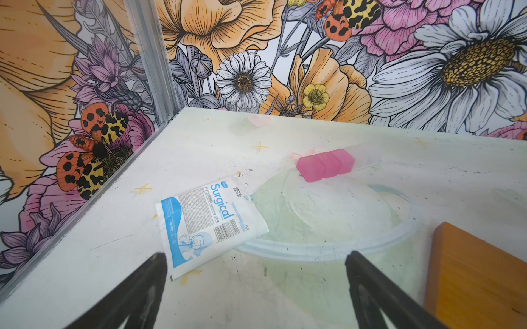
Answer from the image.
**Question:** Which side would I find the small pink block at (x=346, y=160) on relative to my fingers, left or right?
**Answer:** right

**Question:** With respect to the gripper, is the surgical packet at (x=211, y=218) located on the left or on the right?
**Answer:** left

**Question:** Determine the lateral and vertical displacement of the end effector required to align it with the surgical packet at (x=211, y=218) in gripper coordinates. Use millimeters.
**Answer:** 57 mm left / 76 mm down

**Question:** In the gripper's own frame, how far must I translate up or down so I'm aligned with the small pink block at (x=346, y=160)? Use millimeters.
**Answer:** 48 mm down

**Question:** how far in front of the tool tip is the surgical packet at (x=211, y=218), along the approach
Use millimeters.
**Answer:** ~110 mm

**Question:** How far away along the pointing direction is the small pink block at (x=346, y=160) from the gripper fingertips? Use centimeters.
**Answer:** ~20.3 cm

